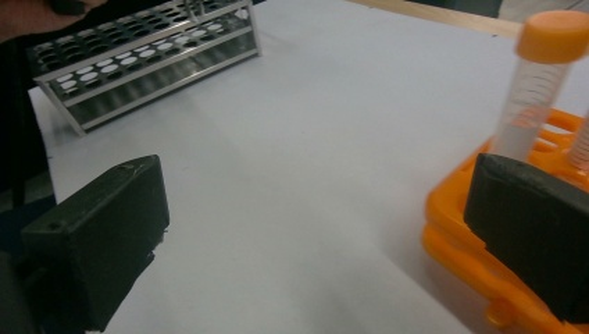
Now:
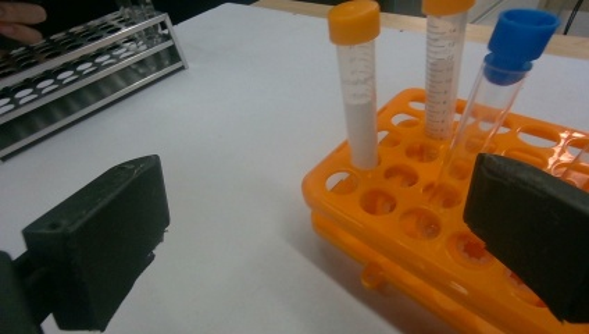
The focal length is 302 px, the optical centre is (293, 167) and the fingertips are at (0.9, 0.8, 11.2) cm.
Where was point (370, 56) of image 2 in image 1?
[554, 76]
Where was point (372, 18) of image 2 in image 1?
[583, 38]
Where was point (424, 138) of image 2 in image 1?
[567, 167]
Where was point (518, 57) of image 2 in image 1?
out of view
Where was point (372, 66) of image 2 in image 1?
[554, 88]
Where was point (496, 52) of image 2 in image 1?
out of view
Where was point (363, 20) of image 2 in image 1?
[572, 38]
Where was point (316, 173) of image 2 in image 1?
[442, 190]
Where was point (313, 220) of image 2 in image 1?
[424, 238]
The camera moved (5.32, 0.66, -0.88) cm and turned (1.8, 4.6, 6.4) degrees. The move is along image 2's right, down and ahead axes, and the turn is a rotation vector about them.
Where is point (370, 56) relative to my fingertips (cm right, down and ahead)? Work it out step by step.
In image 1: (554, 76)
Lens distortion: small
With the camera's turn undone = (554, 76) rotated by (-1.8, -4.6, -6.4) degrees = (502, 66)
Disparity in x = 502 - 370 = 132 px
Pixels from centre = 502 - 293 = 209 px
Depth = (focal length × move right - pixels from centre × move ahead) / disparity = (302 × 5.32 - 209 × (-0.88)) / 132 = (1606.64 - (-183.92)) / 132 = 1790.56 / 132 = 13.6 cm
Right of the camera = (x - centre x) × depth / focal length = (370 - 293) × 13.6 / 302 = 3.5 cm
Down from the camera = (y - centre y) × depth / focal length = (56 - 167) × 13.6 / 302 = -5.0 cm
From the fingertips = (right, down, depth) - fingertips = (3.5, -5.0, 13.6) - (0.9, 0.8, 11.2) = (2.6, -5.8, 2.4) cm
Is that point where the fingertips would close? no
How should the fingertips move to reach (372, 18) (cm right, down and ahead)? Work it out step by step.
In image 1: (583, 38)
Lens distortion: small
With the camera's turn undone = (583, 38) rotated by (-1.8, -4.6, -6.4) degrees = (522, 30)
Disparity in x = 522 - 372 = 150 px
Pixels from centre = 522 - 293 = 229 px
Depth = (focal length × move right - pixels from centre × move ahead) / disparity = (302 × 5.32 - 229 × (-0.88)) / 150 = (1606.64 - (-201.52)) / 150 = 1808.16 / 150 = 12.1 cm
Right of the camera = (x - centre x) × depth / focal length = (372 - 293) × 12.1 / 302 = 3.2 cm
Down from the camera = (y - centre y) × depth / focal length = (18 - 167) × 12.1 / 302 = -6.0 cm
From the fingertips = (right, down, depth) - fingertips = (3.2, -6.0, 12.1) - (0.9, 0.8, 11.2) = (2.3, -6.8, 0.9) cm
Is that point where the fingertips would close? no
